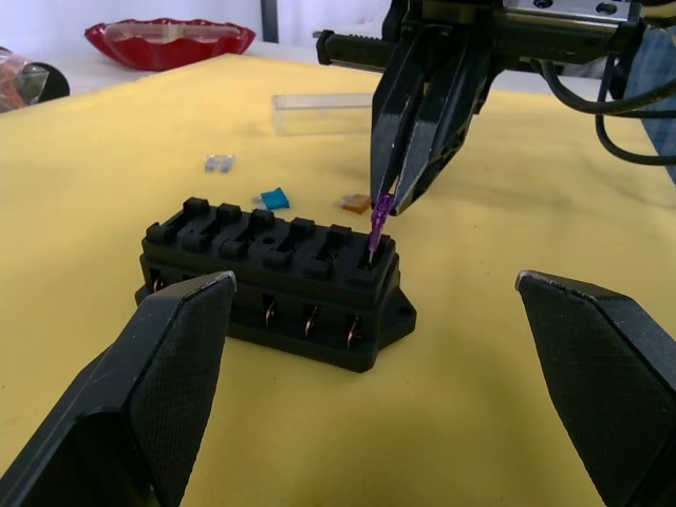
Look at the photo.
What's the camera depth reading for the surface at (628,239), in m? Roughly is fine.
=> 0.22
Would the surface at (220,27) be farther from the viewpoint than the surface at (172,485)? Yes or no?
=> Yes
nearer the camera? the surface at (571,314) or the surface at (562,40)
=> surface at (571,314)
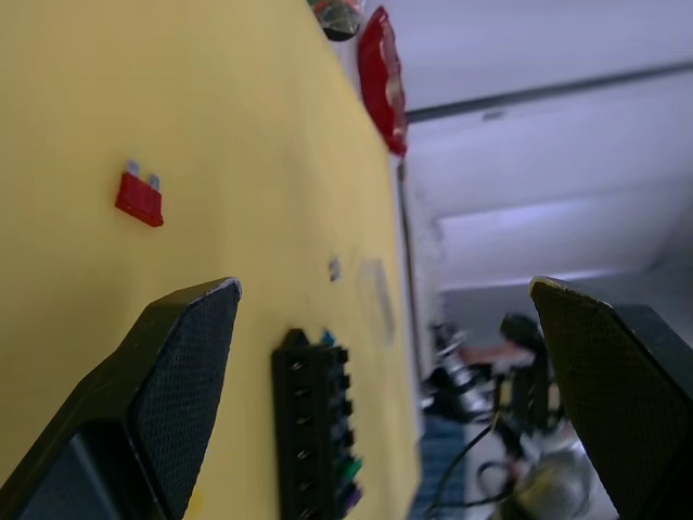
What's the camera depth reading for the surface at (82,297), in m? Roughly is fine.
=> 0.11
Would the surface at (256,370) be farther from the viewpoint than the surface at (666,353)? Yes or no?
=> Yes
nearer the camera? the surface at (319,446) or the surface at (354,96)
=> surface at (319,446)
